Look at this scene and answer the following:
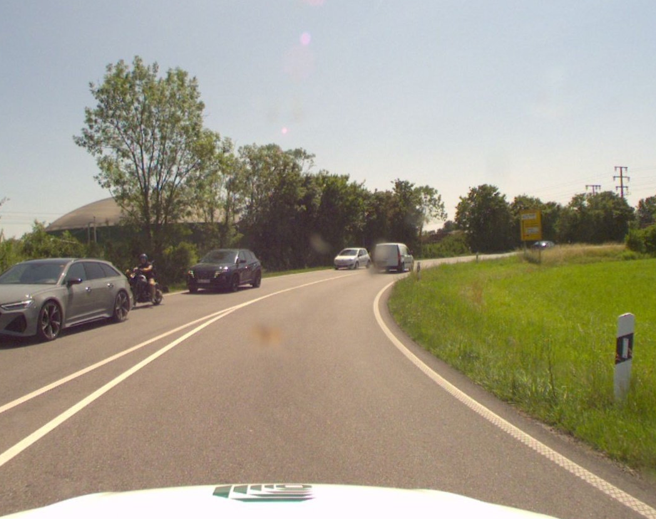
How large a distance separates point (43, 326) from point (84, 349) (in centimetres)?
137

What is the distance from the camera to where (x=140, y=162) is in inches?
1087

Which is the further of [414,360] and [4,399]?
[414,360]

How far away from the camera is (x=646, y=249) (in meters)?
78.4

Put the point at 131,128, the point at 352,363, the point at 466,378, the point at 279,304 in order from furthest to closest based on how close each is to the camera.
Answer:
1. the point at 131,128
2. the point at 279,304
3. the point at 352,363
4. the point at 466,378

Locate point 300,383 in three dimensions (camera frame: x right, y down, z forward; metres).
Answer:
(-0.35, 1.42, 7.10)

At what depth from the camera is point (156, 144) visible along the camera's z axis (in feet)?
87.8

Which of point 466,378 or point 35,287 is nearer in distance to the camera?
point 466,378

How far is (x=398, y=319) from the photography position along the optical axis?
13.1m

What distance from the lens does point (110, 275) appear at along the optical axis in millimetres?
13171

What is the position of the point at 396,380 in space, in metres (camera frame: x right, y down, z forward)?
(0.79, 1.43, 7.50)

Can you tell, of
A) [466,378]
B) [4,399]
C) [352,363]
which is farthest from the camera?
[352,363]

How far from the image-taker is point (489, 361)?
311 inches

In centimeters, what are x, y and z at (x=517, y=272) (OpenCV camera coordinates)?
(1346, 94, 4614)

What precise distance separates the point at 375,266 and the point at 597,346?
83.8 ft

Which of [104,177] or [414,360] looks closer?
[414,360]

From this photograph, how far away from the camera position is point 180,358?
28.5 ft

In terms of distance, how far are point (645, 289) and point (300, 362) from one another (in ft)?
77.1

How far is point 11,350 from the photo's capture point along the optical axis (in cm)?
930

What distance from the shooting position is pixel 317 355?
8863 millimetres

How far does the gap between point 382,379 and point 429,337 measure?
3054 millimetres

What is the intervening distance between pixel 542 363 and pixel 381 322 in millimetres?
5763

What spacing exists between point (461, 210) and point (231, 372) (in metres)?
76.9
